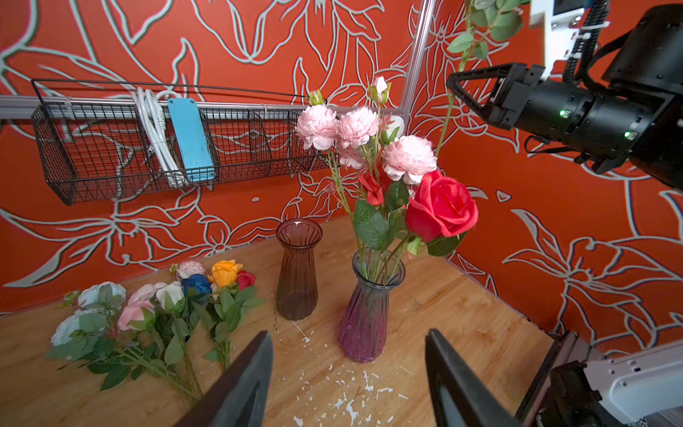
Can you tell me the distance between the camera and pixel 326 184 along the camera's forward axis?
0.898 metres

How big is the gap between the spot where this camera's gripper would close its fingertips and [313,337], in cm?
51.6

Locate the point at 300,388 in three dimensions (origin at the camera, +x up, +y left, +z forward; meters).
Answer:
(-0.329, 0.090, 0.459)

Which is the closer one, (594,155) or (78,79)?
(594,155)

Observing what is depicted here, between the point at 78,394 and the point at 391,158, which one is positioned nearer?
the point at 391,158

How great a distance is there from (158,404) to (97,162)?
1.475 ft

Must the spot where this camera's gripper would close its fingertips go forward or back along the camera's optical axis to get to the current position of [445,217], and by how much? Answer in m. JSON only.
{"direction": "forward", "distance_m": 0.108}

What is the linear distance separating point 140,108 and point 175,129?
0.059 meters

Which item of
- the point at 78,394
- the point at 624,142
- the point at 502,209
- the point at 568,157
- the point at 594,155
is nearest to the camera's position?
the point at 624,142

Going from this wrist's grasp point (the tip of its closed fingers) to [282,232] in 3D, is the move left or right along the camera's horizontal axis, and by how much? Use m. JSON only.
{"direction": "left", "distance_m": 0.139}

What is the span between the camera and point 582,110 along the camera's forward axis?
259 millimetres

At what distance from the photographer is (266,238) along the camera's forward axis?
32.87 inches

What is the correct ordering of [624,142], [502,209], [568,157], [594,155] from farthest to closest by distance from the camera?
[502,209] → [568,157] → [594,155] → [624,142]

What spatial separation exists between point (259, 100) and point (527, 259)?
872 mm

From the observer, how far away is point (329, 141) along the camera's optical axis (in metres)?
0.386

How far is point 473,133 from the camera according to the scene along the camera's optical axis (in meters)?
0.768

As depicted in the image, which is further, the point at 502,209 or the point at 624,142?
the point at 502,209

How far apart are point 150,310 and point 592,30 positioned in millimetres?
801

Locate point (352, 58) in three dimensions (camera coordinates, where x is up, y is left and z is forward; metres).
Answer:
(0.420, -0.016, 0.732)

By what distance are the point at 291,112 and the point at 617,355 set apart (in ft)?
3.354

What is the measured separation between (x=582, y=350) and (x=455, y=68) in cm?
82.5

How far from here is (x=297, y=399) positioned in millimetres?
443

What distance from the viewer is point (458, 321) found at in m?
0.636

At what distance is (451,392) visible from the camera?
7.3cm

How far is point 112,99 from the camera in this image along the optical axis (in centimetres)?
46.4

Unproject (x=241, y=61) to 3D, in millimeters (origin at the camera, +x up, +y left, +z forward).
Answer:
(317, 249, 563)

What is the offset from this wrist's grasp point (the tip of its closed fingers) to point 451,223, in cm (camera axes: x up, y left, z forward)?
(3.7, -8.8, 10.7)
